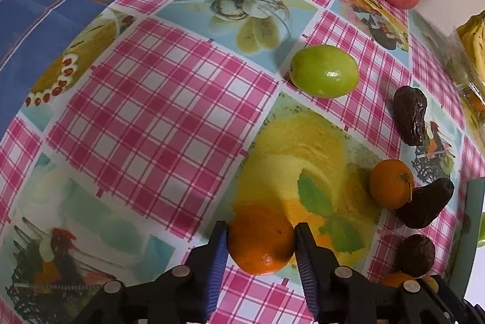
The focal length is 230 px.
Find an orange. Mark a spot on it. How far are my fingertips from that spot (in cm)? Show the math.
Where the fingertips would meet: at (258, 226), depth ~ 13.1 cm
Orange: at (260, 235), depth ~ 10.0 cm
Forward = object depth - fingertip depth = 10.0 - 13.1 = -3.1 cm
Right of the fingertips ~ 0.1 cm
Down from the fingertips ~ -0.4 cm
Total distance = sqrt(forward**2 + right**2 + down**2) = sqrt((-3.1)**2 + 0.1**2 + (-0.4)**2) = 3.1 cm
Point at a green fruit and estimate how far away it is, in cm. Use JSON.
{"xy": [323, 71], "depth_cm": 13.5}
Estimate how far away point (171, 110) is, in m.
0.132
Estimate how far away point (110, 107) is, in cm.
12.1
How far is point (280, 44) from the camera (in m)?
0.168
